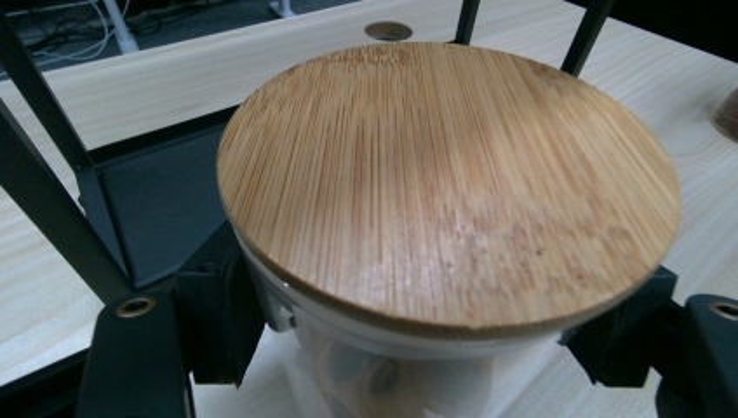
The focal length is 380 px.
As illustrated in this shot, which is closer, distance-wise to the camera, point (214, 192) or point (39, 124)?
point (214, 192)

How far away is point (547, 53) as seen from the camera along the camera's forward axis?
1.204ft

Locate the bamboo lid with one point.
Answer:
(448, 178)

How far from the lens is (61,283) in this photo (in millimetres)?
179

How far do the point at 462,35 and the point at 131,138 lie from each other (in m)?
0.253

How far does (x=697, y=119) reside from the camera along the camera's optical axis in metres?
0.300

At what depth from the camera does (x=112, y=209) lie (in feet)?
0.619

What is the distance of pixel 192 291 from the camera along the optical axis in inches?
2.51

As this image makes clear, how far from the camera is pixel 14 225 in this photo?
0.660 ft

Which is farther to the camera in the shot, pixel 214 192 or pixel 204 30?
pixel 204 30

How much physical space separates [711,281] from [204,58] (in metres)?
0.393

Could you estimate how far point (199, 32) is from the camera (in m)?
1.743

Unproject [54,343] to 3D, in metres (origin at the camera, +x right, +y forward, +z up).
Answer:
(-0.134, 0.160, -0.057)

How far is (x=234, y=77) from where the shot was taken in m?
0.314

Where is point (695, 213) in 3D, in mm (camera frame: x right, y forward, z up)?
(199, 228, -2)

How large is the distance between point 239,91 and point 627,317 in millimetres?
300

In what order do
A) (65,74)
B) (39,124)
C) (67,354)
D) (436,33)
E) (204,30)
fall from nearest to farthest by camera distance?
(67,354)
(39,124)
(65,74)
(436,33)
(204,30)

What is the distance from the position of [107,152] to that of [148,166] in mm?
23
